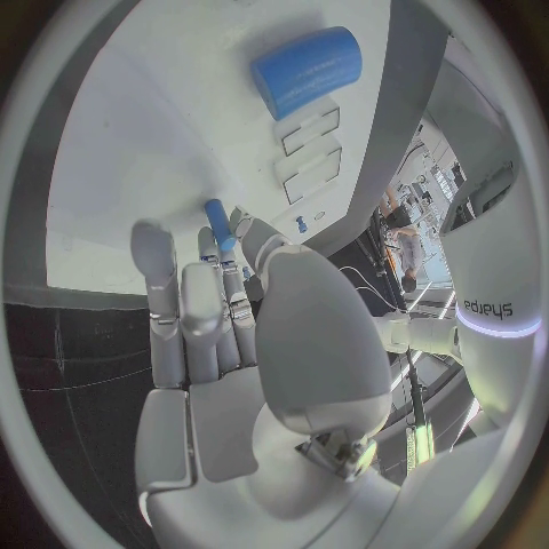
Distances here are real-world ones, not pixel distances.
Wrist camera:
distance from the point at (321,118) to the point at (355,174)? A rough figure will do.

15 cm.

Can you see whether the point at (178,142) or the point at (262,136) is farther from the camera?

The point at (262,136).

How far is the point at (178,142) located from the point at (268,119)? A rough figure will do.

7 cm.

